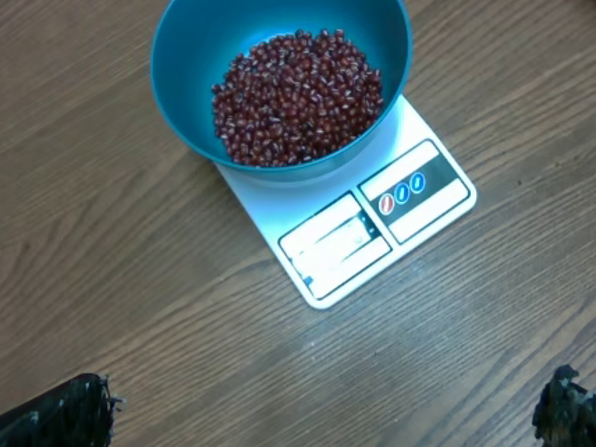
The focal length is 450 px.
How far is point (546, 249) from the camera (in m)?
0.34
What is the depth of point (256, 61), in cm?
35.2
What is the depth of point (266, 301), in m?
0.35
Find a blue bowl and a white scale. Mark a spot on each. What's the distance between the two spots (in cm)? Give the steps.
Blue bowl: pixel (219, 21), depth: about 33.4 cm
White scale: pixel (343, 220), depth: about 34.2 cm
Gap in the image plane: about 17.4 cm
Depth gap = 34.2 - 33.4 = 0.8 cm
Straight-line distance = sqrt(gap in the image plane^2 + depth gap^2) = sqrt(17.4^2 + 0.8^2) = 17.4 cm
